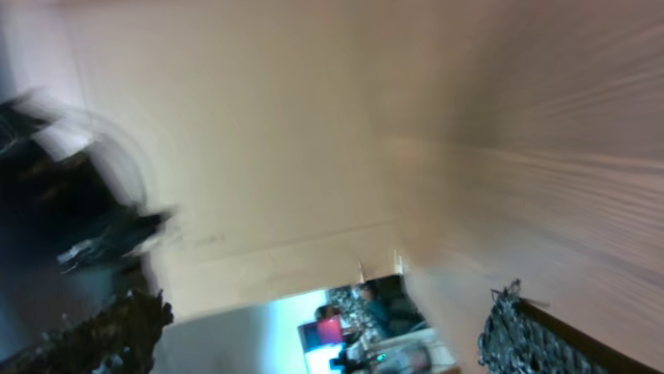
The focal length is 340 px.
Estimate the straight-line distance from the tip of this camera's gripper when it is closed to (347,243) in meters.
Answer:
0.761

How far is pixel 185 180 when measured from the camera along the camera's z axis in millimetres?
743

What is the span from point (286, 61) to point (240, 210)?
13.90 inches

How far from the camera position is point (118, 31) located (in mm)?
661

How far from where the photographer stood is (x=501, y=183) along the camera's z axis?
39.3cm

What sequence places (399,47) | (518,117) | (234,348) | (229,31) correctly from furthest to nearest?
(234,348) > (229,31) > (399,47) > (518,117)

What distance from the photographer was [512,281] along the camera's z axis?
0.403m

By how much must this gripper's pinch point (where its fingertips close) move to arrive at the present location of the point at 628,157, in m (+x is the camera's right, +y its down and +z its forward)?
(0.208, -0.054, 0.137)

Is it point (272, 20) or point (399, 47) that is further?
point (272, 20)

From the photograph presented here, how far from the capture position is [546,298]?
13.53 inches

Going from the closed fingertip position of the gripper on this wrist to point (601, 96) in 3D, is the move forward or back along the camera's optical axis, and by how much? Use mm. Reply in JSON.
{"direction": "forward", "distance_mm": 150}

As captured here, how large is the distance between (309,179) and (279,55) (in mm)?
286

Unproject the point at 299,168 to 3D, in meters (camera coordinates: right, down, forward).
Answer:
(-0.070, -0.039, 0.794)

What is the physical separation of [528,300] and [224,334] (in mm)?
3207

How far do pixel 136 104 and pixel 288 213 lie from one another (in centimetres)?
40.0

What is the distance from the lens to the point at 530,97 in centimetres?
32.1

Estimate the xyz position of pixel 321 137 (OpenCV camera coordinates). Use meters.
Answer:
(-0.018, -0.112, 0.793)

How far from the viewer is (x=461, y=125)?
472 mm

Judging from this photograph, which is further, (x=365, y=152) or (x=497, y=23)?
(x=365, y=152)

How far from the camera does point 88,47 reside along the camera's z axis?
0.655m

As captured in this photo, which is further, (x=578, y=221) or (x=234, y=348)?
(x=234, y=348)

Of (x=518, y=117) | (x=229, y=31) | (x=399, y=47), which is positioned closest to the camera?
(x=518, y=117)

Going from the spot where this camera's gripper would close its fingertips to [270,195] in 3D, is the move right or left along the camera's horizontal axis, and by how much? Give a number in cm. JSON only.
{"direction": "left", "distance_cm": 13.7}

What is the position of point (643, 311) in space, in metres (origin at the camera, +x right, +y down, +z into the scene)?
(0.224, 0.089, 0.238)

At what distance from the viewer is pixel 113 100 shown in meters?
0.684

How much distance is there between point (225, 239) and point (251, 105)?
313mm

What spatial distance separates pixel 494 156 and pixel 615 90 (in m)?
0.169
